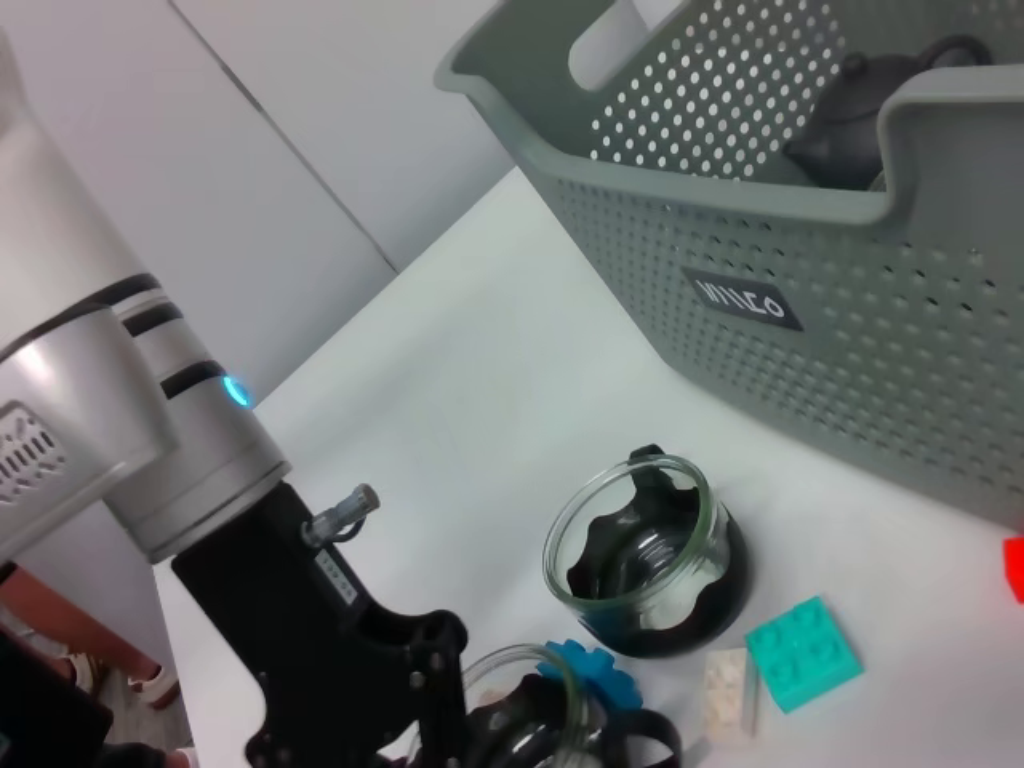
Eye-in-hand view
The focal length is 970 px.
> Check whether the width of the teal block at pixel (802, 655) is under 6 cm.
yes
